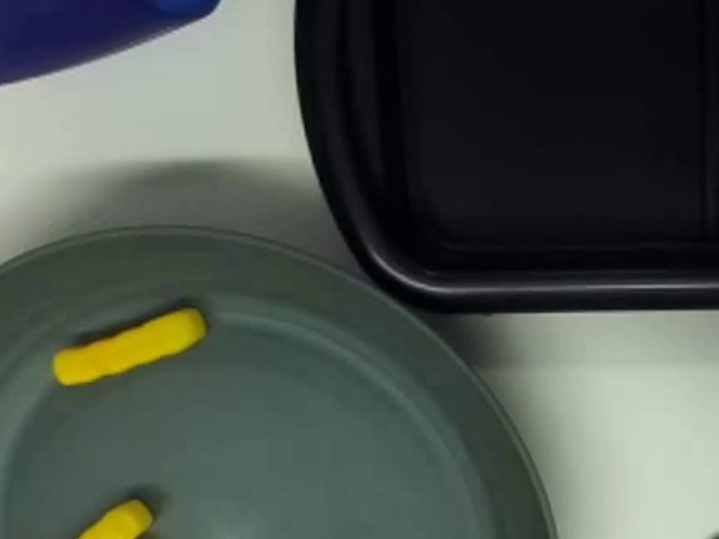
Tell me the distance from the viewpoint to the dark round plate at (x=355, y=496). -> about 453 mm
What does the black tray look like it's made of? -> Dark metal or plastic
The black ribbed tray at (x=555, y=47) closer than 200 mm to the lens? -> no
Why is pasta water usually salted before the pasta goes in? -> To season the pasta
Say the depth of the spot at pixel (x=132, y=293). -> about 453 mm
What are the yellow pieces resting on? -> A round grey-green plate
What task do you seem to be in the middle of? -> I seem to be moving small yellow pieces onto or off a plate.
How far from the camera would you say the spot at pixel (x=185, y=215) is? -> about 450 mm
